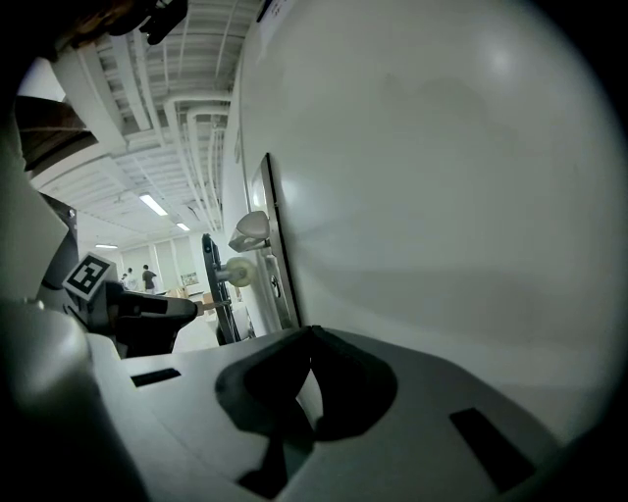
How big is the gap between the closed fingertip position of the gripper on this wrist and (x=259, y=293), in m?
0.63

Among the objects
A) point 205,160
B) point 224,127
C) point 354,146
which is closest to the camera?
point 354,146

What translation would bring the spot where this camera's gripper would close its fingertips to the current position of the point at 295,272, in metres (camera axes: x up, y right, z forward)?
(0.028, -0.016, 0.091)

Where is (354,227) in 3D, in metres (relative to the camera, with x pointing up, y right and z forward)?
(0.018, 0.029, 0.100)

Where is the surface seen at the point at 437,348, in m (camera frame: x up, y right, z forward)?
(-0.056, 0.073, 0.063)

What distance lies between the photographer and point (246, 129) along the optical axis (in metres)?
0.28

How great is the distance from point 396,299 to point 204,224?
5.48 meters

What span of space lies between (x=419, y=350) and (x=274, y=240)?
201mm

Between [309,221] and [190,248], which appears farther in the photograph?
[190,248]

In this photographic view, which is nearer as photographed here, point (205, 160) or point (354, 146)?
point (354, 146)

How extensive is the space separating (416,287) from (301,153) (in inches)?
5.83

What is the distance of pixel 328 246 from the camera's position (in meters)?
0.13

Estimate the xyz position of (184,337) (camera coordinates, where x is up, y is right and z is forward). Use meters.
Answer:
(-1.592, -2.404, 2.050)

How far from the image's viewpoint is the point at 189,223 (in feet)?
12.37

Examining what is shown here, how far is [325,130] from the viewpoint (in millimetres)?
99

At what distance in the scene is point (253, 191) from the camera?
24.5 centimetres

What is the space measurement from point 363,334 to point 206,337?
121.18 inches

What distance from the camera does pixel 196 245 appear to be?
14.777 feet

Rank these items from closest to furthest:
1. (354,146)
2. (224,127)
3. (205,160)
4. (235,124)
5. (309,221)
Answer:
1. (354,146)
2. (309,221)
3. (235,124)
4. (224,127)
5. (205,160)

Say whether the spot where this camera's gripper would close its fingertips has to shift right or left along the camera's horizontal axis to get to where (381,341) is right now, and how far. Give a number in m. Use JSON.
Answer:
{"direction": "right", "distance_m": 0.062}

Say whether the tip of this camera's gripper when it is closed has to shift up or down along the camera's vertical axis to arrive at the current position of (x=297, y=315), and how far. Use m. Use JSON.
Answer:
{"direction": "down", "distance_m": 0.044}

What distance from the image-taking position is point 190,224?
385.6 cm

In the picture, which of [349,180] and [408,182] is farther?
[349,180]

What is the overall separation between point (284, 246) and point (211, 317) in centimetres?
250.6

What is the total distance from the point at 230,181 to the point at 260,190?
927mm

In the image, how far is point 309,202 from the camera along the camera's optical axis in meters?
0.14

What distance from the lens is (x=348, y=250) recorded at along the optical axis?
0.11 meters
